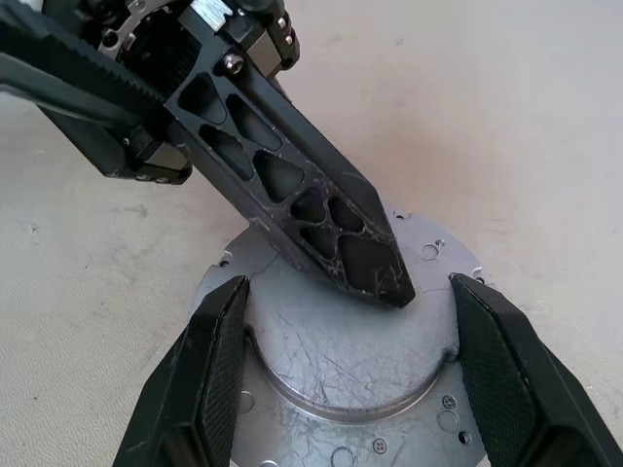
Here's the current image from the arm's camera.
The point at [292, 387] is farther from the camera than the point at [207, 410] by 23 millimetres.
The front-to-back separation from the point at [521, 395] back to the point at [138, 173] is 29 millimetres.
The photo places the lid at [341, 361] at a depth of 92 millimetres.
Along the camera's viewing axis, the point at [611, 383] is 125 millimetres out.
The distance between the camera and the point at [422, 394] comes out to 90 millimetres.
The real-world distance between the point at [292, 387] and the lid at [341, 361] is approximately 13 millimetres.
Between the point at [611, 383] and the point at [521, 395], the distance is 89 millimetres.
